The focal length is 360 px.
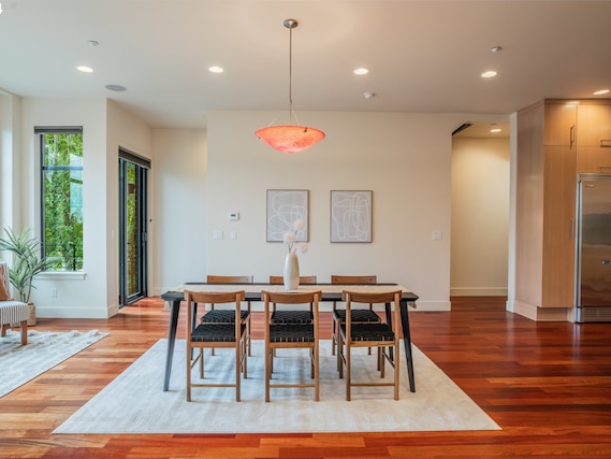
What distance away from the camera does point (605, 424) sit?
2331 millimetres

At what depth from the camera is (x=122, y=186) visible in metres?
5.69

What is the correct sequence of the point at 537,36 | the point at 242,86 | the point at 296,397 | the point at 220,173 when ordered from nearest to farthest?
the point at 296,397, the point at 537,36, the point at 242,86, the point at 220,173

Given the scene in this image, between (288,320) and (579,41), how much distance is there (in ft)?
11.5

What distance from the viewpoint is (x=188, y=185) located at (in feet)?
20.6

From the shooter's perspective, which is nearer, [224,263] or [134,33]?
[134,33]

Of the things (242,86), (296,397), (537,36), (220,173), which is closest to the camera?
(296,397)

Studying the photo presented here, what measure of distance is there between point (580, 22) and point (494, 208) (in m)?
4.16

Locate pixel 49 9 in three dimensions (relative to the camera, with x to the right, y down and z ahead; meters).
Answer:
(-1.92, -1.65, 2.67)

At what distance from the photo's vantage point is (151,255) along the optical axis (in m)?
6.24

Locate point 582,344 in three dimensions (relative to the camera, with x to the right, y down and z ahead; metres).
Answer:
(2.96, 1.23, 3.94)

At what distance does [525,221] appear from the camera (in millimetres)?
5161

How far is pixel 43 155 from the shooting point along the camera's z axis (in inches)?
190

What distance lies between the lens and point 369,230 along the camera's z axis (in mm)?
5312

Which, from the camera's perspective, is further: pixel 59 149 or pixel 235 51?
pixel 59 149

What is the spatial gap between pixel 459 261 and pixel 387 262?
2.06 m

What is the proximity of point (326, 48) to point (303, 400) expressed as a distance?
2.95m

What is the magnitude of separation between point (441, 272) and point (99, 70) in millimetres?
5069

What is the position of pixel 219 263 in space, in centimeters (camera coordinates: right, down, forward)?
(-125, 50, 525)

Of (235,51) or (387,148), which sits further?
(387,148)

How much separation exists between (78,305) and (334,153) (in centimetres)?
409

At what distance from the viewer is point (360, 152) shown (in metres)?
5.31

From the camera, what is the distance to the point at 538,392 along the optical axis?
2751 mm
